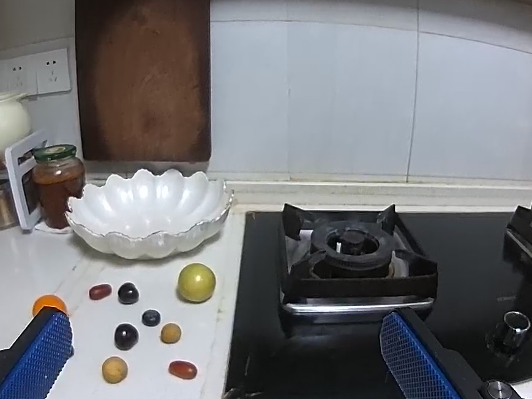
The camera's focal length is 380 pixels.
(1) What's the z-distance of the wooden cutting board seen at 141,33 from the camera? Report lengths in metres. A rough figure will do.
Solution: 0.64 m
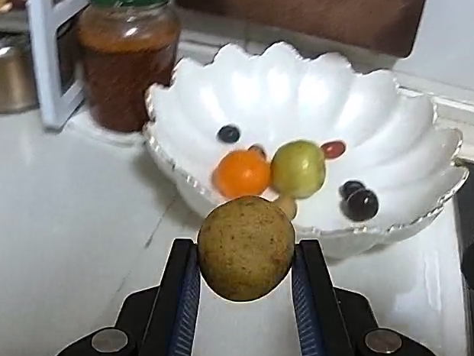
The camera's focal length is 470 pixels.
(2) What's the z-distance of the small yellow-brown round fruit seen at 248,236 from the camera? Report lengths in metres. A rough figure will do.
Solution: 0.11 m
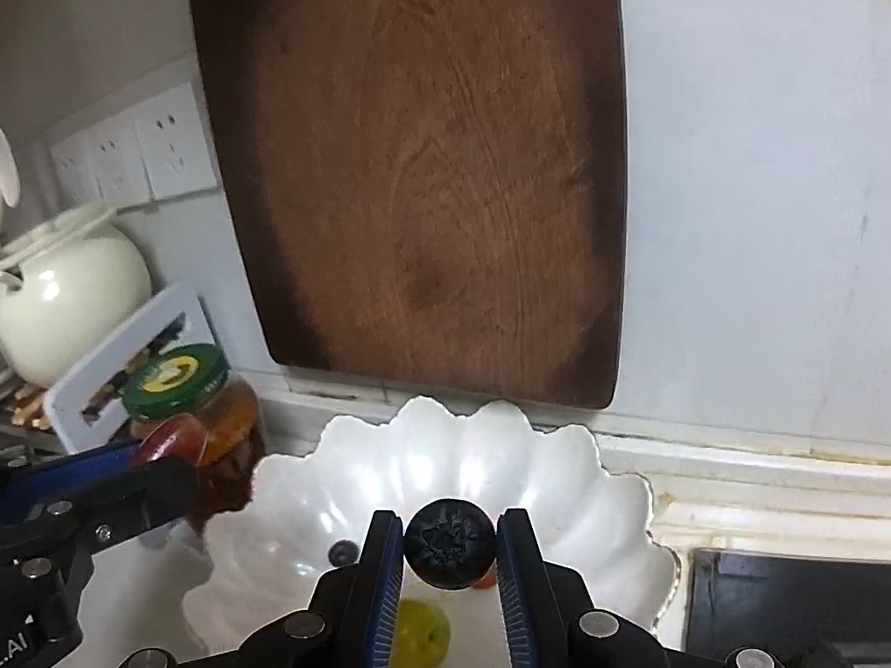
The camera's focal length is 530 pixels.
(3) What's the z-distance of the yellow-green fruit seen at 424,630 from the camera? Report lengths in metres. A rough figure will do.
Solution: 0.26 m
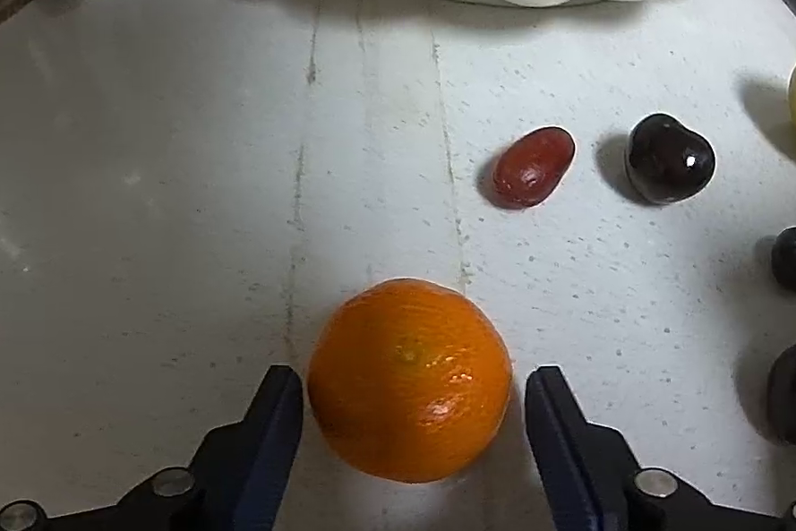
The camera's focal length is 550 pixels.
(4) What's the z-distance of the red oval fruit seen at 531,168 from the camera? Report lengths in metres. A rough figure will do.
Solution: 0.16 m
